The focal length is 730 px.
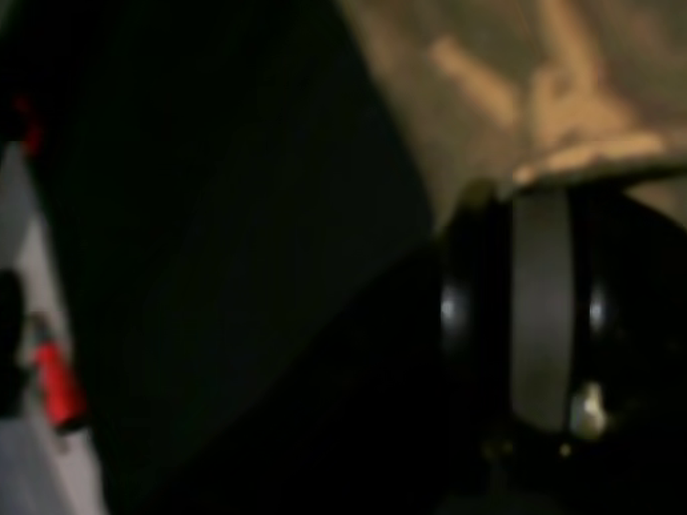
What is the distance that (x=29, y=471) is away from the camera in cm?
55.1

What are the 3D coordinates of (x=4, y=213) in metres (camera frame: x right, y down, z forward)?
(-0.281, -0.036, 0.717)

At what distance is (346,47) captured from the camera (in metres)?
0.281

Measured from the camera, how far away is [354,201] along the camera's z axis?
10.79 inches

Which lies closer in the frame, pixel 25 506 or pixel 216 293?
pixel 216 293

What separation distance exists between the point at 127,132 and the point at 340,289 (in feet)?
0.821

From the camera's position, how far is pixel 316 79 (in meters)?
0.301

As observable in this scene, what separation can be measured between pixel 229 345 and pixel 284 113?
0.110 metres

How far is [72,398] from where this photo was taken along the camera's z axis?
505 mm

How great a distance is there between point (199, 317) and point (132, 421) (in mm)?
98

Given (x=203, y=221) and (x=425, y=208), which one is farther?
(x=203, y=221)

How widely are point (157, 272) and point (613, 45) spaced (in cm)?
30.8

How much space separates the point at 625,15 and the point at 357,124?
12.0 cm

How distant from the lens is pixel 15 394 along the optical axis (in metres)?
0.615

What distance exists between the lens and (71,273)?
0.538 meters

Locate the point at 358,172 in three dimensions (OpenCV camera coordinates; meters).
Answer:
(0.007, -0.031, 0.273)

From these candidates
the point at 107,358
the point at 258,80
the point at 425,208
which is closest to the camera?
the point at 425,208

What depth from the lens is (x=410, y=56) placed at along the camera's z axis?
247 millimetres

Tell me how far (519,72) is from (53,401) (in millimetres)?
409

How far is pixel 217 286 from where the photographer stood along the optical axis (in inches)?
14.54

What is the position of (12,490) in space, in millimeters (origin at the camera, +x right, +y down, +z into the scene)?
(-213, 157, 546)

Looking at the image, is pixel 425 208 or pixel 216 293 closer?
pixel 425 208

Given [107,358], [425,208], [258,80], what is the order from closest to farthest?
1. [425,208]
2. [258,80]
3. [107,358]
